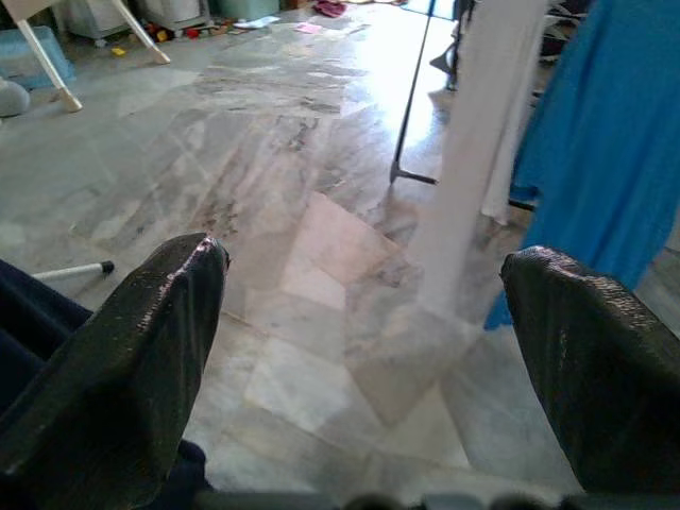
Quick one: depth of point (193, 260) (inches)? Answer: Estimated at 3.2 in.
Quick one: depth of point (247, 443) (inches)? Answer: Estimated at 31.2 in.
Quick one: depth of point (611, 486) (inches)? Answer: Estimated at 2.7 in.
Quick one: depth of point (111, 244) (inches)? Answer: Estimated at 44.7 in.
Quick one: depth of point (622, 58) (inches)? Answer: Estimated at 20.5 in.
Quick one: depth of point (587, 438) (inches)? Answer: Estimated at 2.9 in.
